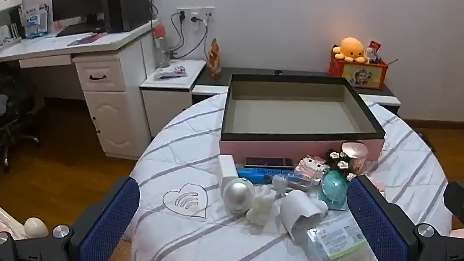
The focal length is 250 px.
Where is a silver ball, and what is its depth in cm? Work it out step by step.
Position in the image: (238, 192)
Endpoints: (222, 192), (253, 198)
Span in the image = sqrt((253 - 222)^2 + (198 - 192)^2) = 32 px
True span ≈ 4.0 cm
Depth = focal length * true span / span in the image = 250 * 4.0 / 32 = 31.2 cm
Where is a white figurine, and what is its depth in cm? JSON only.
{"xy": [263, 197], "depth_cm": 29.2}
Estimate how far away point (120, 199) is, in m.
0.09
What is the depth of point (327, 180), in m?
0.34
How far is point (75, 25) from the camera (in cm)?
146.4
